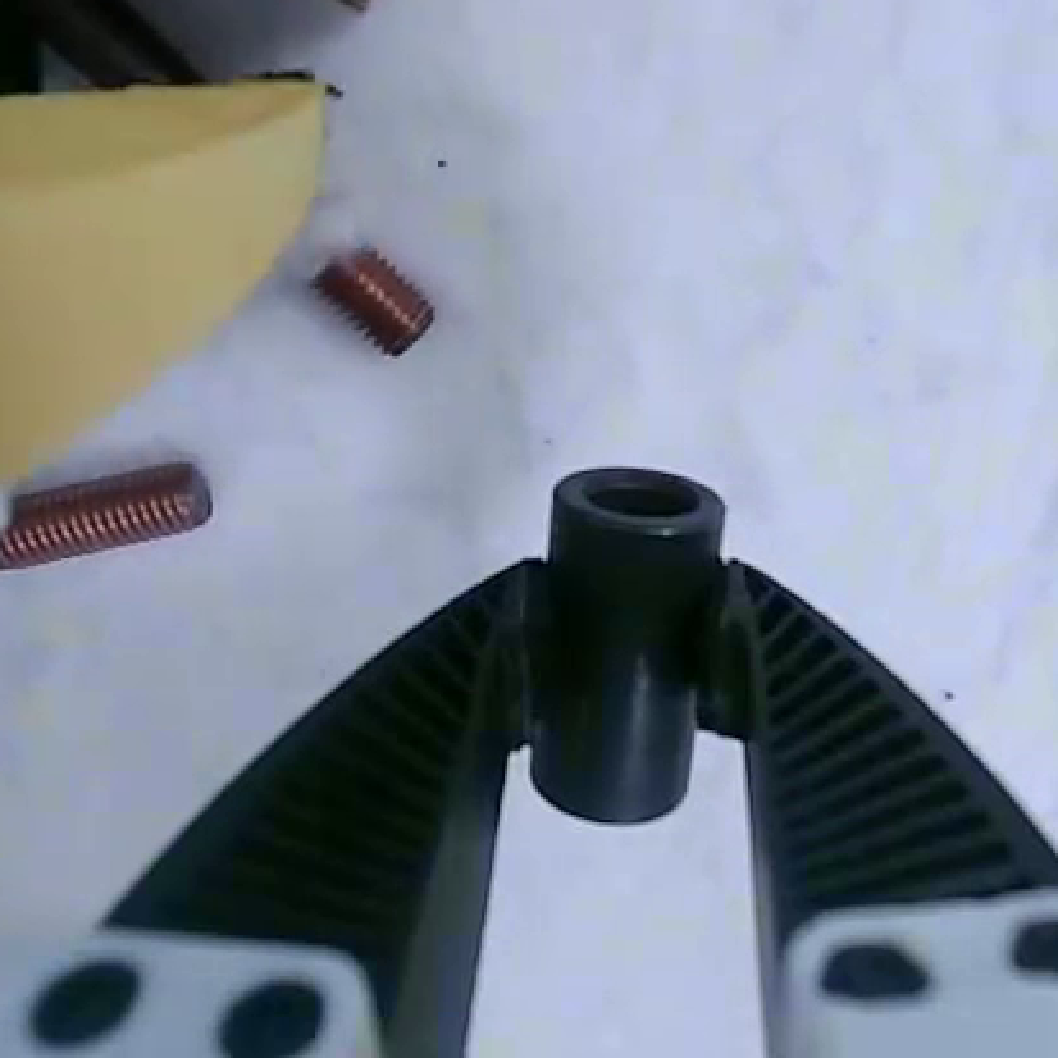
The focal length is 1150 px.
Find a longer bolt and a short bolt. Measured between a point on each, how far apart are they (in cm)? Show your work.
Longer bolt: at (93, 516), depth ≈ 15.1 cm
Short bolt: at (375, 303), depth ≈ 14.8 cm
Offset across the image ≈ 4.6 cm
Depth offset = 15.1 − 14.8 = 0.3 cm
Distance = √(offset across the image² + depth offset²) = √(4.6² + 0.3²) = 4.6 cm
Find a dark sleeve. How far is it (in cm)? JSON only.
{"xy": [631, 700], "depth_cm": 12.6}
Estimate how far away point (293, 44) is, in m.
0.143
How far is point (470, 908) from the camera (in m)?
0.100
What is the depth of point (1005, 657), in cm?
17.1
